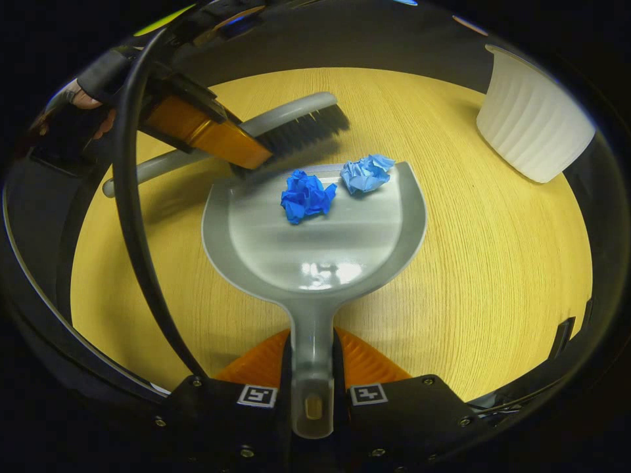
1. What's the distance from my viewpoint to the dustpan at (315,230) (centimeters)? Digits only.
18.7
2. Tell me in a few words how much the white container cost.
Can't tell from the photo.
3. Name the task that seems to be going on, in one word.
Sweeping
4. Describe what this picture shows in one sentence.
A gripper holds a grey dustpan with two crumpled blue wads on it over a light wooden table, with a grey brush and a white ribbed container nearby.
